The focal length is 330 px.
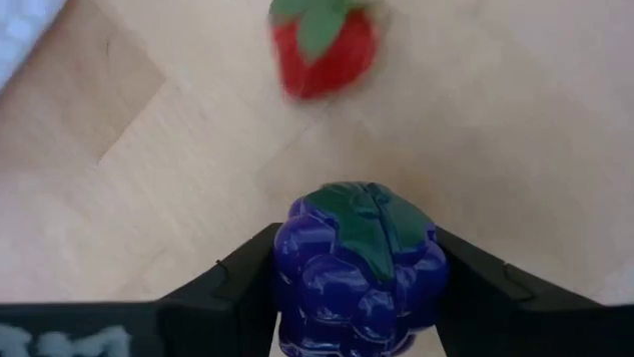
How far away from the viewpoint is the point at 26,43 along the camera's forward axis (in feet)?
0.42

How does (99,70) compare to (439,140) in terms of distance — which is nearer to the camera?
(439,140)

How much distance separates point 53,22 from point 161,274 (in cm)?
11.8

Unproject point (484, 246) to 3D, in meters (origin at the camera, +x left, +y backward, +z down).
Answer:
(-0.060, -0.114, 0.024)

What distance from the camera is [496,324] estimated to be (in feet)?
0.20

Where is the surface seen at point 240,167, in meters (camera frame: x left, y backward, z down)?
(0.030, -0.127, -0.004)

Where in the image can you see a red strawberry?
(322, 43)

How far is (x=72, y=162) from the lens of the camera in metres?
0.14

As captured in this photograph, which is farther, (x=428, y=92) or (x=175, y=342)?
(x=428, y=92)

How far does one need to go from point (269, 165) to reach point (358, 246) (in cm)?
5.4

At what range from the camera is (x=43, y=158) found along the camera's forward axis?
5.72 inches

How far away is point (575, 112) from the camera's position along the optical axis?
4.10 inches

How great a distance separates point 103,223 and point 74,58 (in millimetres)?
71

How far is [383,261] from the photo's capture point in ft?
0.27

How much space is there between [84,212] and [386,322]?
13.7 cm

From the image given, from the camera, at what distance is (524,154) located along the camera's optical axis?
10.9 cm

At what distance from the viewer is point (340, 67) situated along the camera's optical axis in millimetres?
98

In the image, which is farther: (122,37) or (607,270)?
(122,37)
